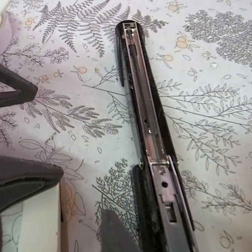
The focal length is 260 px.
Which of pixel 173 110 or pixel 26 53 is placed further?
pixel 26 53

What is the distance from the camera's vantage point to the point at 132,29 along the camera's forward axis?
0.258 m

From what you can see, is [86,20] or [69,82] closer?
[69,82]

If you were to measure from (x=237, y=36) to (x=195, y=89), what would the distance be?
8.5 centimetres

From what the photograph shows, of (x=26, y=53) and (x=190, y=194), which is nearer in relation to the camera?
(x=190, y=194)

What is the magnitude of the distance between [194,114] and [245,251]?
0.095m

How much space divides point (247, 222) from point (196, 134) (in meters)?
0.063

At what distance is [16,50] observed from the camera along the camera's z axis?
27.4 cm

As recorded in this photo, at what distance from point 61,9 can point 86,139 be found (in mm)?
181

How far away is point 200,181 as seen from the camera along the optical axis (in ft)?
0.729

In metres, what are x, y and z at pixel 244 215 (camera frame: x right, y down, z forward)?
(0.074, 0.053, 0.214)

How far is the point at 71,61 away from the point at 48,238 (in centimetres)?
17.4

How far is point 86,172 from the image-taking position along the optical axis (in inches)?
8.46

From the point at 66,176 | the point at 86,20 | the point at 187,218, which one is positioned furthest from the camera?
the point at 86,20

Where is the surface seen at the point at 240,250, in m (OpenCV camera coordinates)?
(0.066, 0.070, 0.204)

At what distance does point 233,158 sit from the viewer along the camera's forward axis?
0.234 metres

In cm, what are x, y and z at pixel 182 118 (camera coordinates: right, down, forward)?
(4.5, -0.8, 24.8)

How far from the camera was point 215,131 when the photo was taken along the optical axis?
24.4 cm

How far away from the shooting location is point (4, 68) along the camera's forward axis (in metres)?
0.173

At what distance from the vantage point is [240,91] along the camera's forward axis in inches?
10.49

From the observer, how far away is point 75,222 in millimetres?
197

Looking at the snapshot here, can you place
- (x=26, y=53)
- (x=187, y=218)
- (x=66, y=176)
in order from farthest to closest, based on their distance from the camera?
(x=26, y=53) → (x=66, y=176) → (x=187, y=218)

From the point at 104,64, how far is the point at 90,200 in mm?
131
